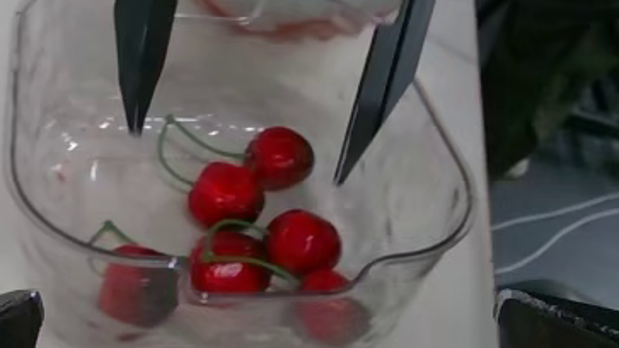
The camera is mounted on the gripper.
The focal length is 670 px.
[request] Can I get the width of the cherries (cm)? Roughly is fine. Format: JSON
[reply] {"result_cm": 3}
